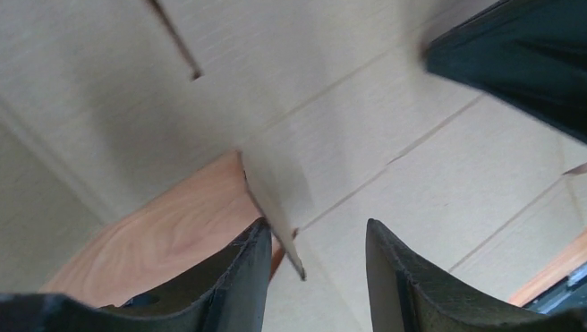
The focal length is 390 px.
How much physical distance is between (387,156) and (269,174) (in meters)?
0.060

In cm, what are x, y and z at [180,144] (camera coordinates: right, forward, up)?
(-4.2, 14.9, 0.8)

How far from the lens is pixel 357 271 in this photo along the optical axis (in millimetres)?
203

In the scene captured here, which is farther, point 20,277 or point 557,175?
point 557,175

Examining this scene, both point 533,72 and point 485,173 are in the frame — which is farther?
point 485,173

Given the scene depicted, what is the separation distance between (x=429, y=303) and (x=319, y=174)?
10.9 centimetres

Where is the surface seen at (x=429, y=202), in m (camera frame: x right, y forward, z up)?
(0.075, 0.208, -0.020)

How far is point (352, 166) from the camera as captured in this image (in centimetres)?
18.1

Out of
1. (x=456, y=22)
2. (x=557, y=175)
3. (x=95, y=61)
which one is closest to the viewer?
(x=95, y=61)

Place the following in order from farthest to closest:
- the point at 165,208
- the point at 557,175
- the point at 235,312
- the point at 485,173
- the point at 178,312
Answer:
the point at 557,175, the point at 485,173, the point at 165,208, the point at 235,312, the point at 178,312

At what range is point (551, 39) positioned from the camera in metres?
0.130

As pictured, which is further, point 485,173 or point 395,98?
point 485,173

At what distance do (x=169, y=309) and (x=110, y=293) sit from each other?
0.105m

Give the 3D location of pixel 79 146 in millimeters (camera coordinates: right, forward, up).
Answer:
(-73, 137, 7)

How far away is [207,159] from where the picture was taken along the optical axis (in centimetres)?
15.5

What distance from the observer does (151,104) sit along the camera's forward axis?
0.463 feet

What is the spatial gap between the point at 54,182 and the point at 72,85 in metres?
0.034

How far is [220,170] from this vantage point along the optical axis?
0.158 metres

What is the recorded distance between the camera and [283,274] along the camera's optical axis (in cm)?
18.4

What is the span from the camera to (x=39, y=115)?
130 mm

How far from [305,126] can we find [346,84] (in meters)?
0.026

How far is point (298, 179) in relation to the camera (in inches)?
6.78
